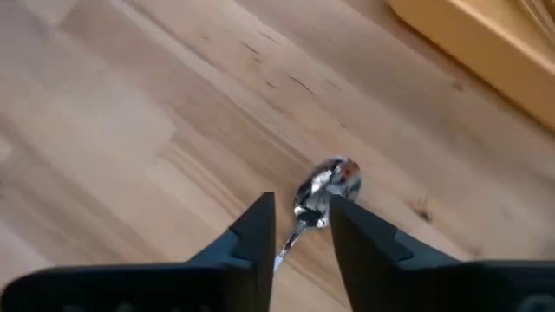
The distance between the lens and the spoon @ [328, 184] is 6.6 in.
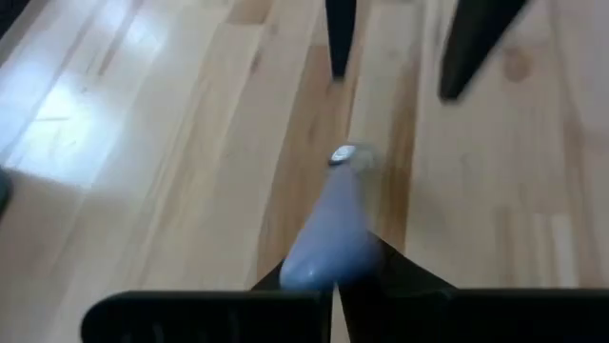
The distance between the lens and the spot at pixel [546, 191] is 7.1 in.
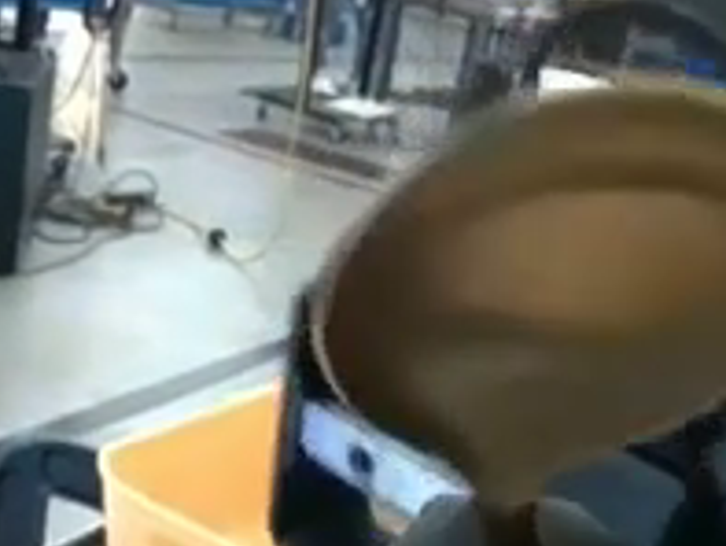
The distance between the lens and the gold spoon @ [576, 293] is 3.8 in.
